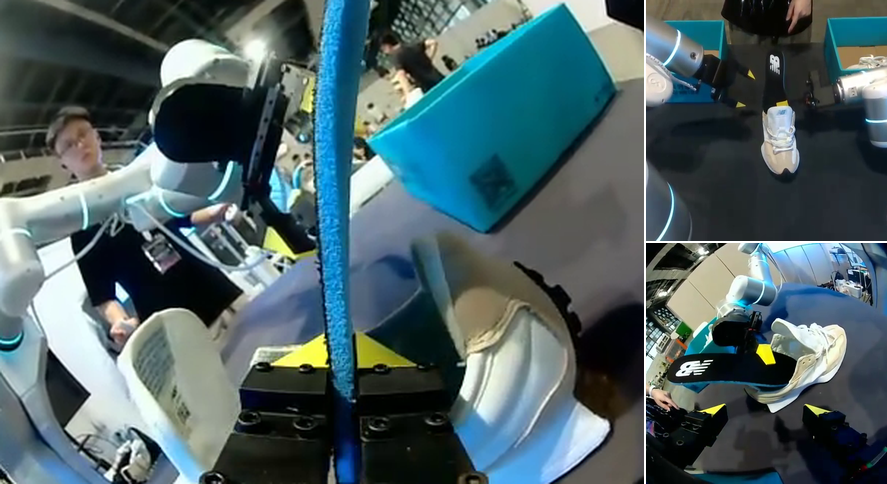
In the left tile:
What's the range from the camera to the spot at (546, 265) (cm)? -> 18.8 cm.
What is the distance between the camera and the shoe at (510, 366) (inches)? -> 2.8 in.
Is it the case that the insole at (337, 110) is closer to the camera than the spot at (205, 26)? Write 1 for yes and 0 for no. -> 1
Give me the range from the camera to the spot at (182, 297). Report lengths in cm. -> 92.0 cm.
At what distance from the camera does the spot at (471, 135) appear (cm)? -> 26.1 cm.
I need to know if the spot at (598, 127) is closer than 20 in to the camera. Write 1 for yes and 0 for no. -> 1
